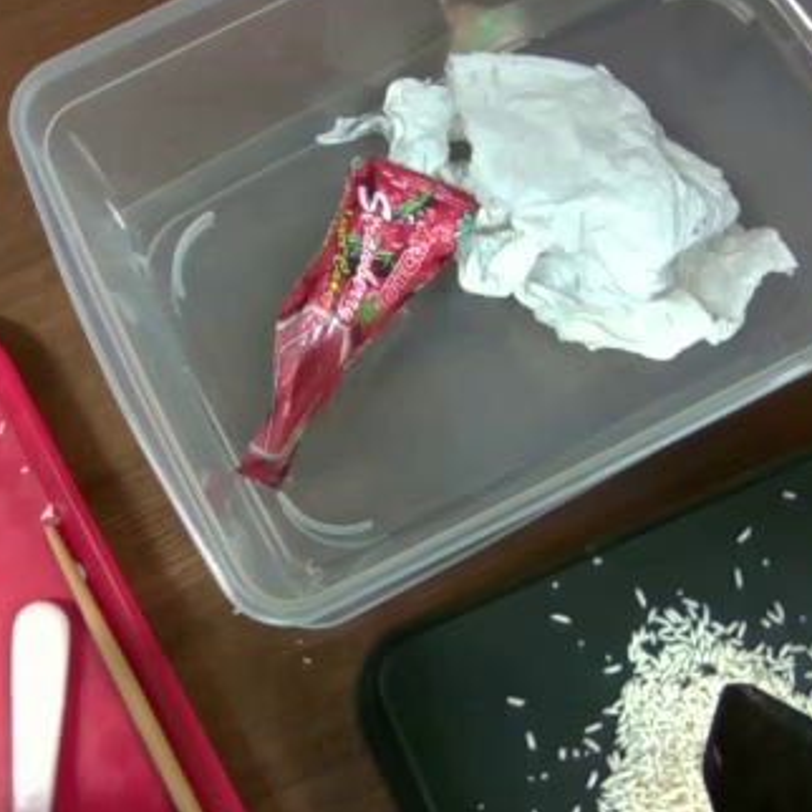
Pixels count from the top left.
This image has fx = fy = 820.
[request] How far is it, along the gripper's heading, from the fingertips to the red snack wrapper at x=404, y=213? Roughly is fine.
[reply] 25cm from the fingertips.
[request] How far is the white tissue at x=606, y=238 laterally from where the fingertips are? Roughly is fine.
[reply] 10cm to the right to line up with the white tissue at x=606, y=238.
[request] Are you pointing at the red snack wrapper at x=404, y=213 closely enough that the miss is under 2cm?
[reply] No.
